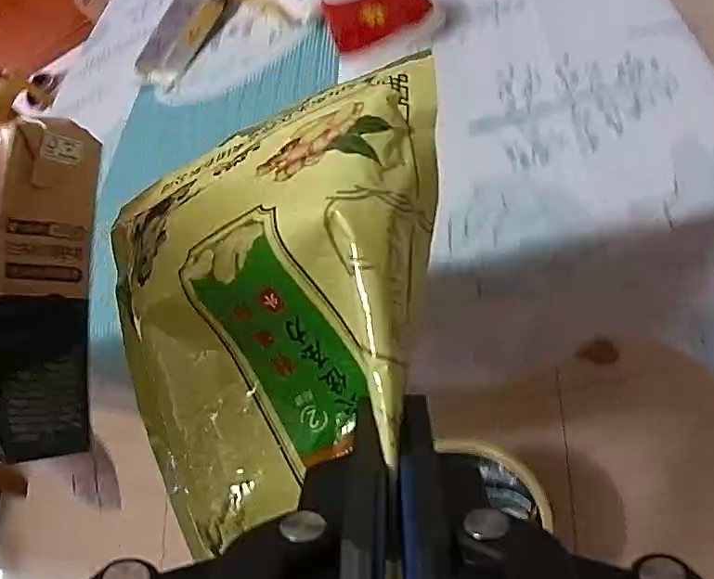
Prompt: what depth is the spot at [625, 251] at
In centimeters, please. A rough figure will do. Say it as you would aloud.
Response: twenty-six centimetres

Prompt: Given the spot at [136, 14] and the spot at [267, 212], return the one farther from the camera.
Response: the spot at [136, 14]

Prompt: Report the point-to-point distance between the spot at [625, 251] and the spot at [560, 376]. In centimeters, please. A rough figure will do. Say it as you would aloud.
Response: sixty-five centimetres

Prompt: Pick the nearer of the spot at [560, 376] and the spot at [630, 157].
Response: the spot at [630, 157]

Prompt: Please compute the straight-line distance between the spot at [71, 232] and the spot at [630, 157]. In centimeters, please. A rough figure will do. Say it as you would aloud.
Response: twenty-six centimetres

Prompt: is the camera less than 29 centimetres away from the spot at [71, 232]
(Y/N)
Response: Y

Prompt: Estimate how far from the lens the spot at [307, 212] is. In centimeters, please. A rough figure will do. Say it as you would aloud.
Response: twelve centimetres

